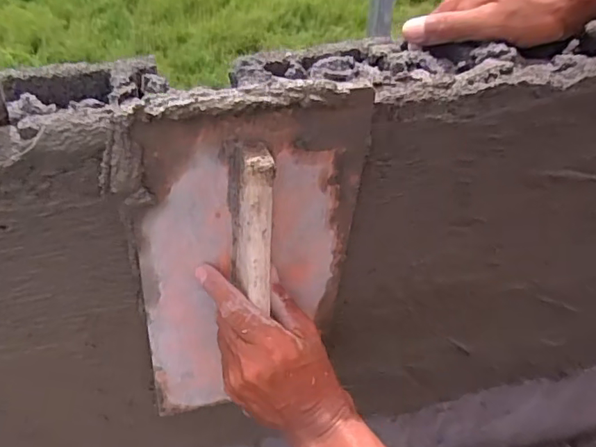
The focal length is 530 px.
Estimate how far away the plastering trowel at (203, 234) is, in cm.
41.7
